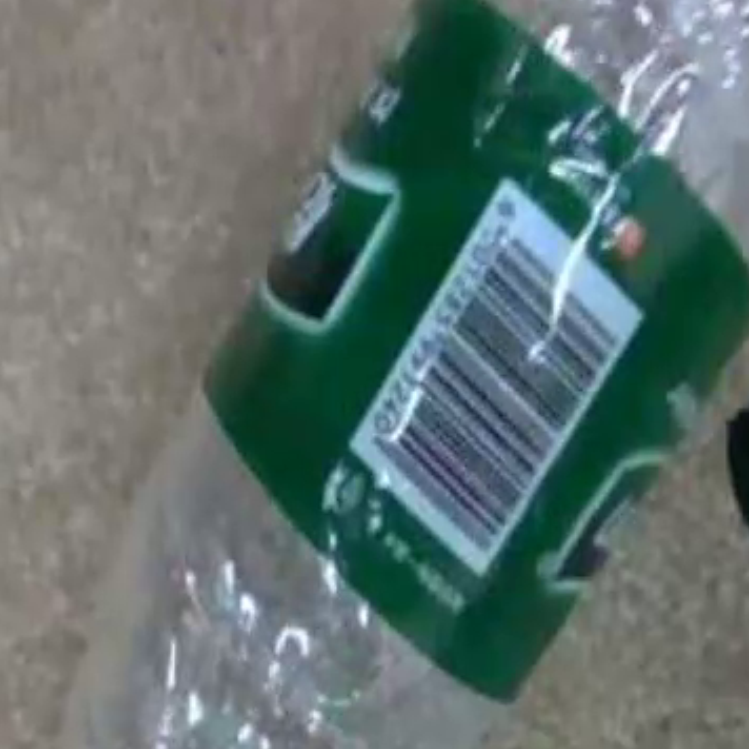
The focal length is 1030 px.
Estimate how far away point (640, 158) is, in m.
0.118
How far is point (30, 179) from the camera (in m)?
0.197
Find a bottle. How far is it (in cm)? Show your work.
Position in the image: (543, 228)
Edges: (220, 354), (601, 564)
Apparent span = √((601 - 220)² + (564 - 354)²) = 435 px
Real span ≈ 5.5 cm
Depth = focal length · real span / apparent span = 1030 · 5.5 / 435 = 13.0 cm
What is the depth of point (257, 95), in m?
0.189
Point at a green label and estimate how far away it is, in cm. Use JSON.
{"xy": [501, 308], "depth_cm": 11.9}
